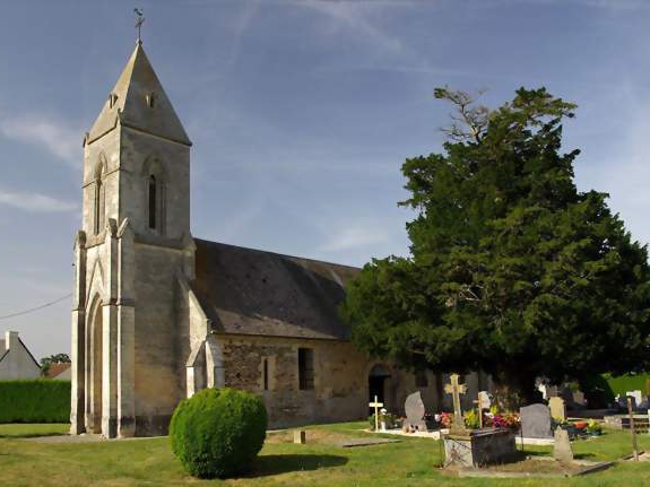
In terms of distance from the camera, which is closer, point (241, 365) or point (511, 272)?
point (511, 272)

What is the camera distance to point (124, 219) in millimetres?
25657

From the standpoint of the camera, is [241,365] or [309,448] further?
[241,365]

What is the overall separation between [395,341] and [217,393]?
10.9 meters

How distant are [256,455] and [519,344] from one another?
1073 cm

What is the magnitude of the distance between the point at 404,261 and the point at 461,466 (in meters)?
10.8

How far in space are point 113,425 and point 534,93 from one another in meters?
20.0

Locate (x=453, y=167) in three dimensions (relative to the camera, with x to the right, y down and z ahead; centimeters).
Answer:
(513, -301, 2634)

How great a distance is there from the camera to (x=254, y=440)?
14.5 meters

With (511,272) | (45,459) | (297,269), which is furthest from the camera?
(297,269)

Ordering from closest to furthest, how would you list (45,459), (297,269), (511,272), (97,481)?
1. (97,481)
2. (45,459)
3. (511,272)
4. (297,269)

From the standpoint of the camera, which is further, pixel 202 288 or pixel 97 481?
pixel 202 288

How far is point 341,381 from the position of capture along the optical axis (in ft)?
100

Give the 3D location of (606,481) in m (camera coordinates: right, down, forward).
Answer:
(5.09, 4.31, 11.98)

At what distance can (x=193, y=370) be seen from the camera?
2463 cm

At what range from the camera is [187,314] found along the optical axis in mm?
26311

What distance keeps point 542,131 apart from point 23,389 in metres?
30.0

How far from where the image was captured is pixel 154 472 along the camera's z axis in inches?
593

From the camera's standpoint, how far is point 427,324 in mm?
24304

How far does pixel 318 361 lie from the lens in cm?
2964

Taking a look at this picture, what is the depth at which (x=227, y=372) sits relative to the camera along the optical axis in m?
26.0

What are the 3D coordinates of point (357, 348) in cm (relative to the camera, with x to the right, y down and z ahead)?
(138, 442, 2777)

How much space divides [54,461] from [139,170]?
13.0 meters
